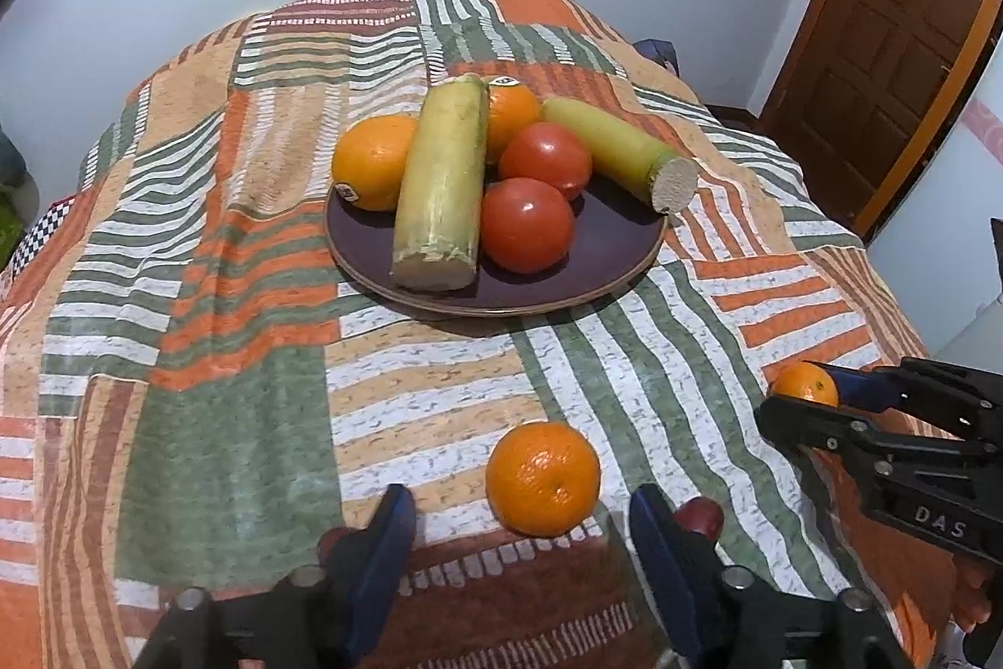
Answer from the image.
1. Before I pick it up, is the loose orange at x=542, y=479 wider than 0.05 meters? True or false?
false
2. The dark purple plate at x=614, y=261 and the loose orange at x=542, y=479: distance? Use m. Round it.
My estimate is 0.13 meters.
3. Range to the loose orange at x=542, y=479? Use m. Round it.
It's roughly 0.12 meters from the lens.
